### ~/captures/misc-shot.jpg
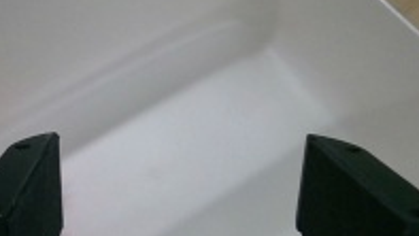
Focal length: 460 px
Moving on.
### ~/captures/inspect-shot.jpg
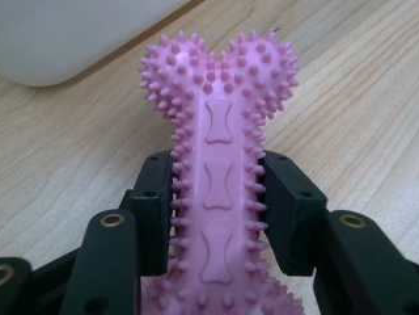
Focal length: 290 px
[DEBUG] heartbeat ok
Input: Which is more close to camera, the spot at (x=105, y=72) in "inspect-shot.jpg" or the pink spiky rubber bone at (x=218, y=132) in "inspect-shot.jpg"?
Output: The pink spiky rubber bone at (x=218, y=132) in "inspect-shot.jpg".
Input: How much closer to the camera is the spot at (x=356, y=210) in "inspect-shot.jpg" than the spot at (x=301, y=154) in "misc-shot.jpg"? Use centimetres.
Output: 14.7 cm.
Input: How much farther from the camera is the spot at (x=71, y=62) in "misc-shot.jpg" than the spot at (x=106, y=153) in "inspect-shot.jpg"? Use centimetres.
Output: 12.7 cm.
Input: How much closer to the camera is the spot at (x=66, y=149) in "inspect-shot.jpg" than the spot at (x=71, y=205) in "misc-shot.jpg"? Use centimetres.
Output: 11.0 cm.
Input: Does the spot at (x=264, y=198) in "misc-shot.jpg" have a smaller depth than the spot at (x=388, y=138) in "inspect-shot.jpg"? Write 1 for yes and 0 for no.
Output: 0
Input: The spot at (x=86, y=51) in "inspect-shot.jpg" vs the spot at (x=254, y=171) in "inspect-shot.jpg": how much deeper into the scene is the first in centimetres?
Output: Approximately 5.6 cm.
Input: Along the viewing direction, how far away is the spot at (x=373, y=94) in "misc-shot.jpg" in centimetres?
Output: Approximately 27.2 cm.
